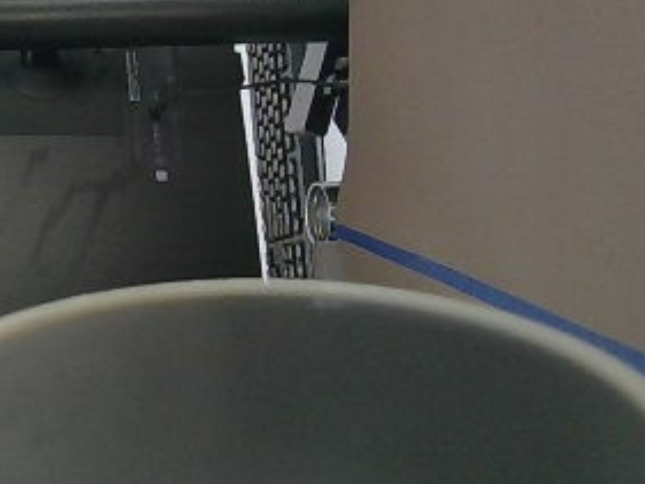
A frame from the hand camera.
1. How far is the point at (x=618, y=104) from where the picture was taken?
Depth: 45.5 centimetres.
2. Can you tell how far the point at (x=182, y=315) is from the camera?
14.8 centimetres.
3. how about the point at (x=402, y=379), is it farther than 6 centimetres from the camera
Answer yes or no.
Yes
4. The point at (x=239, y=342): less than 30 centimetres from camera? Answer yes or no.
Yes
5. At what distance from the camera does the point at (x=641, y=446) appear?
13.2 centimetres from the camera.
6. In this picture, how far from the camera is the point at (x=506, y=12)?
52.7 centimetres.
